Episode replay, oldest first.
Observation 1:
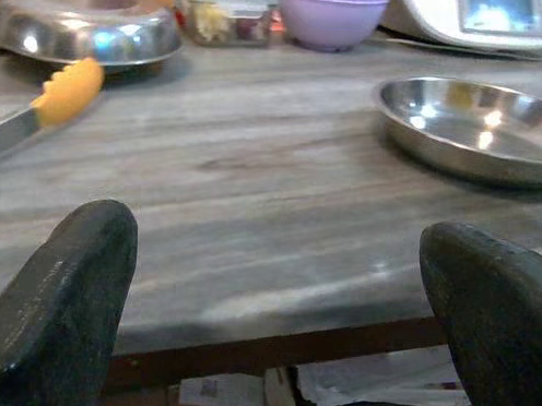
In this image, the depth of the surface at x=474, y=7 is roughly 586 mm.
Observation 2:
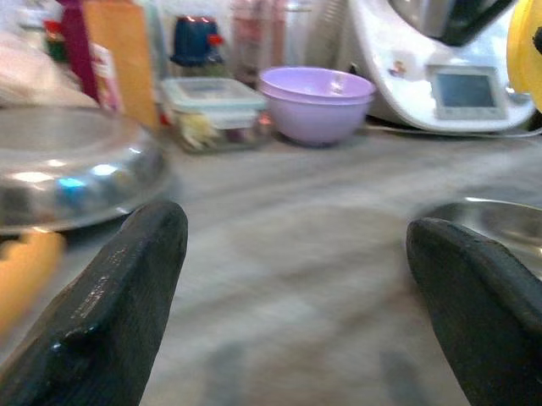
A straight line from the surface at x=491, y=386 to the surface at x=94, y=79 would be 392 mm long.
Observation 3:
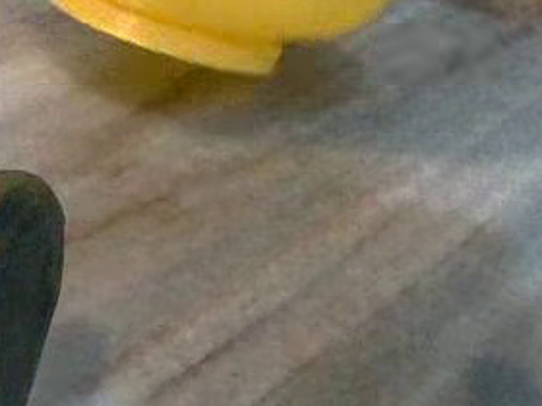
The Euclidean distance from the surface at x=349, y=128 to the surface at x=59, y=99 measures 69 mm.
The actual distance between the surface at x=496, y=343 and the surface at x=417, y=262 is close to 23 mm.
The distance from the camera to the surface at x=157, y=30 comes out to 164 mm.
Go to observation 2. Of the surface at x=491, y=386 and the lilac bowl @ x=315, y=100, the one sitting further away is the lilac bowl @ x=315, y=100.
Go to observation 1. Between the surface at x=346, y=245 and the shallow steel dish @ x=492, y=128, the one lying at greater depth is the shallow steel dish @ x=492, y=128.
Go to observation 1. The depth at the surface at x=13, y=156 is 259 mm.
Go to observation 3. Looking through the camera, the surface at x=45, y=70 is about 191 mm away.
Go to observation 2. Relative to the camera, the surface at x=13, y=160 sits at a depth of 225 mm.
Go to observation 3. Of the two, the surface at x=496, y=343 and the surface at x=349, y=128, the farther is the surface at x=349, y=128.
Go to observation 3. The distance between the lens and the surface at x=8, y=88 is 184 mm.
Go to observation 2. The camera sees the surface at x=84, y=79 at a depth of 368 mm.
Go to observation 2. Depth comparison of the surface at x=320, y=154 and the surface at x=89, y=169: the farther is the surface at x=320, y=154.
